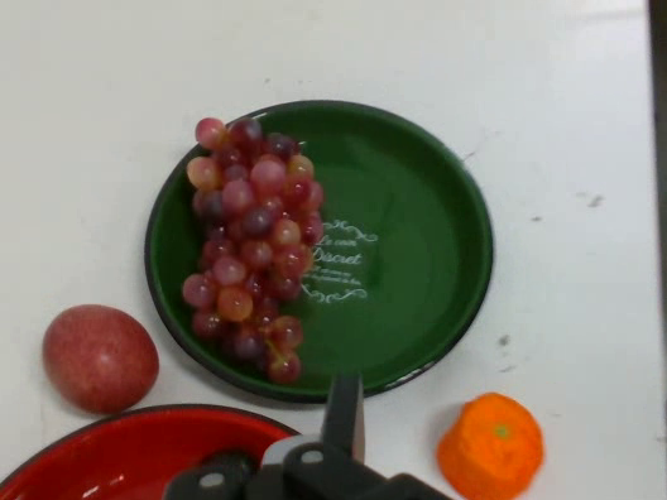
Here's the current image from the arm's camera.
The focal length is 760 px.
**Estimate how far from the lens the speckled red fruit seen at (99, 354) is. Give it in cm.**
It's about 41.7 centimeters away.

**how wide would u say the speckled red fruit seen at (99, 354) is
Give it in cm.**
I'd estimate 6.4 centimeters.

